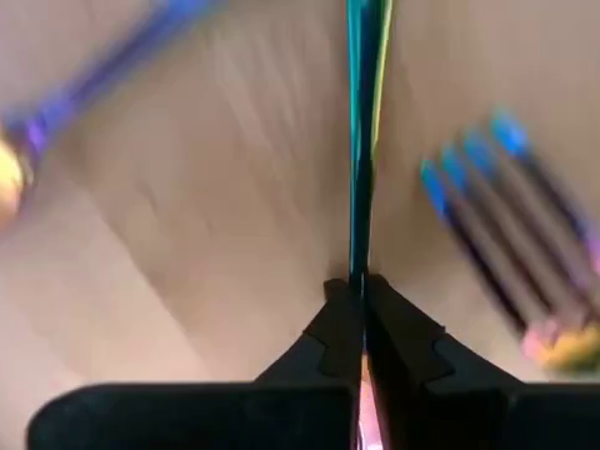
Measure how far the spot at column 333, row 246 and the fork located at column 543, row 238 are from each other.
roughly 4.9 cm
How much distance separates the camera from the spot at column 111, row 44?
roughly 8.8 cm
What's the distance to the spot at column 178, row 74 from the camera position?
roughly 8.8 cm
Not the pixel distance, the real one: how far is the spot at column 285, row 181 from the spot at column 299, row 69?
roughly 2.5 cm
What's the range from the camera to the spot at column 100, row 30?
roughly 8.7 cm
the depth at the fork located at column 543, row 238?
roughly 8.9 cm
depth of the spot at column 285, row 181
roughly 9.5 cm
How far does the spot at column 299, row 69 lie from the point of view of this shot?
roughly 8.3 cm
